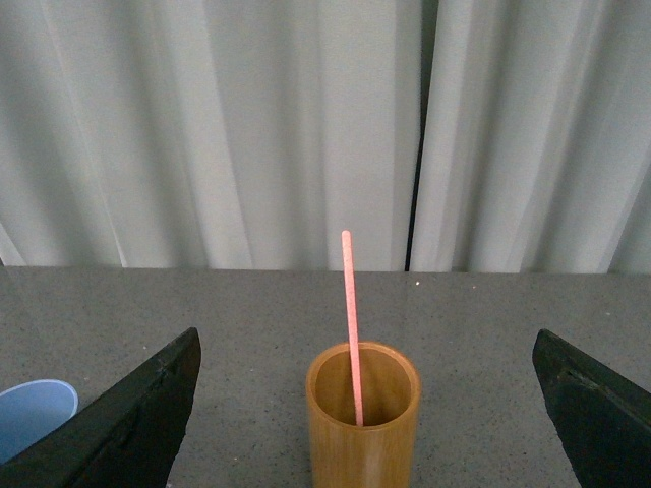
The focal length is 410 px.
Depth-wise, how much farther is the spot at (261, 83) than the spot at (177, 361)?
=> Something like 0.422 meters.
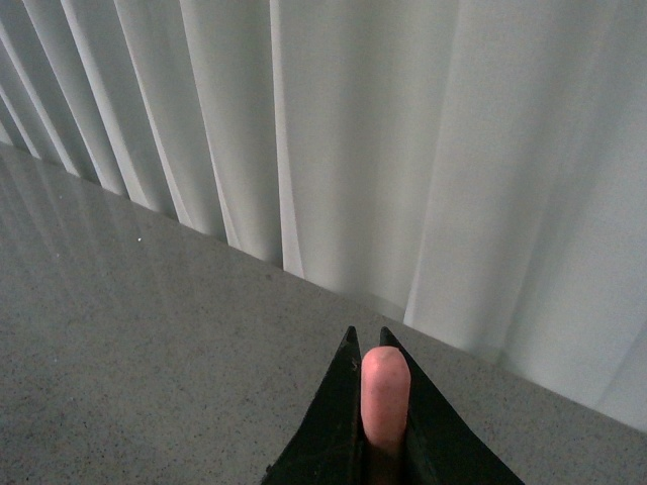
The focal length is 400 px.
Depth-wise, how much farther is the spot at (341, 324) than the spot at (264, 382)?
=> Something like 0.071 meters.
